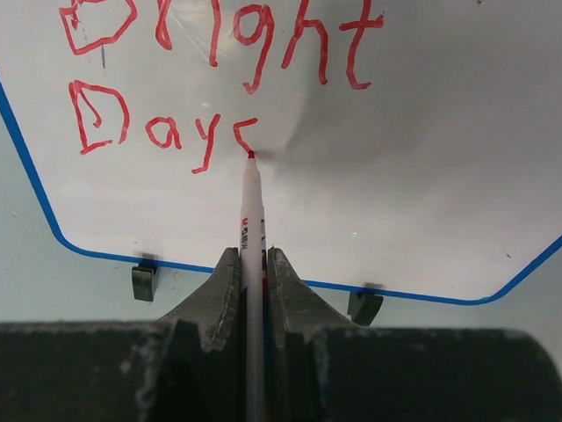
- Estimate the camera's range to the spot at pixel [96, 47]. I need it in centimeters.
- 14.2 cm.
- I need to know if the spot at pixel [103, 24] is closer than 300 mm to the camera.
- yes
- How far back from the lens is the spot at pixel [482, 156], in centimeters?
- It's roughly 17.3 cm from the lens.
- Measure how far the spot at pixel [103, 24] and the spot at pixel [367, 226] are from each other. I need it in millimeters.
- Straight line: 157 mm.
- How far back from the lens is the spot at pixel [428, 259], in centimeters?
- The camera is 23.0 cm from the spot at pixel [428, 259].
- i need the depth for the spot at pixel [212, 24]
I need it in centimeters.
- The camera is 13.5 cm from the spot at pixel [212, 24].
